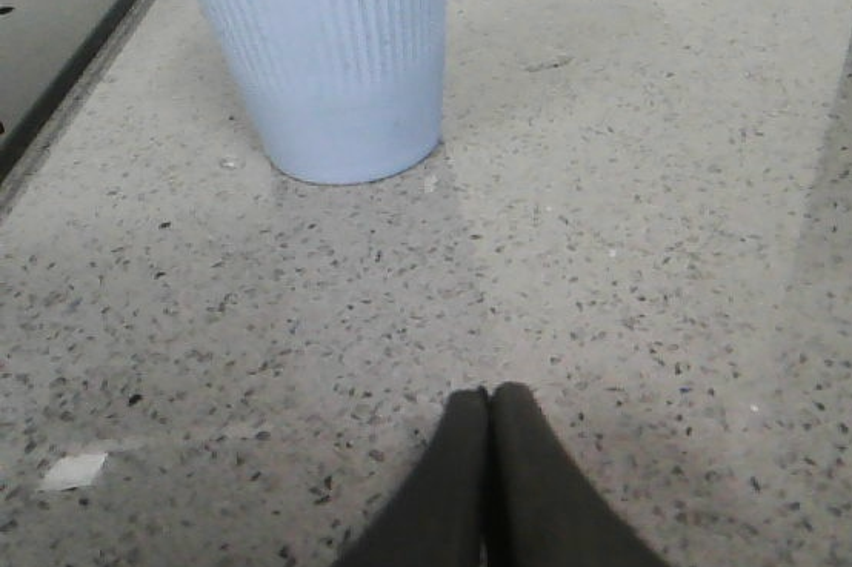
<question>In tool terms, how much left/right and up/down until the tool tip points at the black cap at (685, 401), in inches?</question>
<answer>I can't answer that: there isn't a black cap in the photo.</answer>
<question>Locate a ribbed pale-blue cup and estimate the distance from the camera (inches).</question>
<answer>(314, 25), 7.5 inches</answer>
